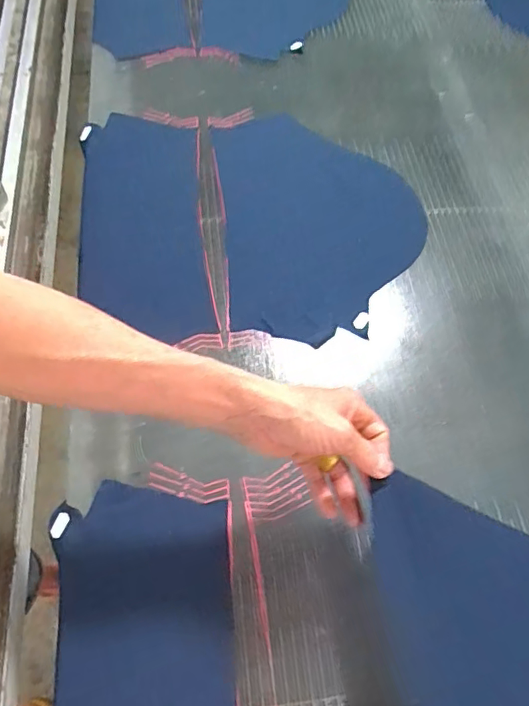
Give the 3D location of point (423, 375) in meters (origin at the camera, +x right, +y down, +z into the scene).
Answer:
(0.166, 0.024, 0.557)

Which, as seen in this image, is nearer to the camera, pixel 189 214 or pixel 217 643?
pixel 217 643

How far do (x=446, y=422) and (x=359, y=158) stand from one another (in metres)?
0.363

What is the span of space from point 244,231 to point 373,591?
1.371 ft

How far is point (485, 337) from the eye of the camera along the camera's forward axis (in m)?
0.584

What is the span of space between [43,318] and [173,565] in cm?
24.8

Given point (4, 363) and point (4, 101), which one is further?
point (4, 101)

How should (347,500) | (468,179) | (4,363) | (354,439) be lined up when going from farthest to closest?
(468,179) > (347,500) > (354,439) > (4,363)

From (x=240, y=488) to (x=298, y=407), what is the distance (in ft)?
0.497

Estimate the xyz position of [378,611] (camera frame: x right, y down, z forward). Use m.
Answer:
(0.095, 0.215, 0.441)

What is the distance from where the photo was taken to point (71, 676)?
419 mm

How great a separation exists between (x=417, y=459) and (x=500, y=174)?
1.354 feet

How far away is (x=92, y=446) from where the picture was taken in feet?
1.650

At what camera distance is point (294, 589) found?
1.489 feet

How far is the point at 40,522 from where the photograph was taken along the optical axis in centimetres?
111.5

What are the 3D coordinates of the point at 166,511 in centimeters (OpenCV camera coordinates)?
(-8.9, 14.4, 48.5)

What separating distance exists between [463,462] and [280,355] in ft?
0.689

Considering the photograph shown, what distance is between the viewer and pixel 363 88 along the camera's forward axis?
776 mm

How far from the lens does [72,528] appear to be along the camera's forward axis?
47.2 cm

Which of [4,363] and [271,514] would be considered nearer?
[4,363]

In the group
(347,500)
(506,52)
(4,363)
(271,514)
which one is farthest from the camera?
(506,52)

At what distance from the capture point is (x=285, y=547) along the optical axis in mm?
471

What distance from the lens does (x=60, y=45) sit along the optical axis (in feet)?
2.455
